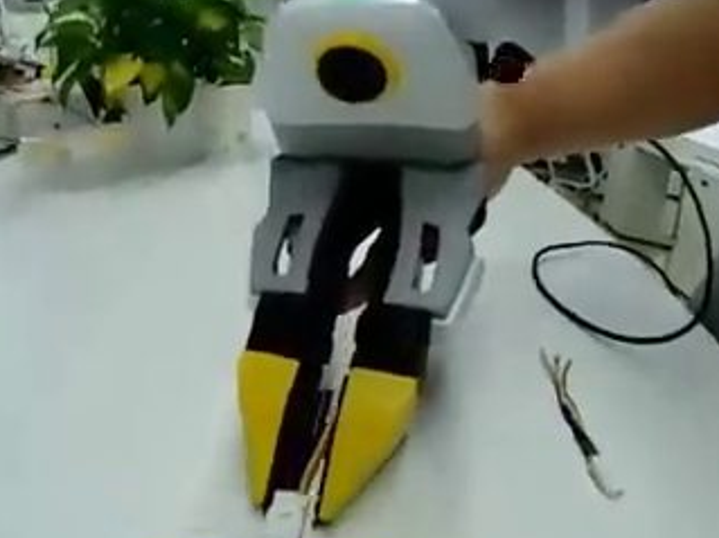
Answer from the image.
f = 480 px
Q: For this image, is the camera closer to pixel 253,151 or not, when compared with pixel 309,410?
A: No.
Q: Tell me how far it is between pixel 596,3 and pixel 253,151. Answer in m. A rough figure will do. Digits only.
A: 4.71
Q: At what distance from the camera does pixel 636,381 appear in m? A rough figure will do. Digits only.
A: 0.22
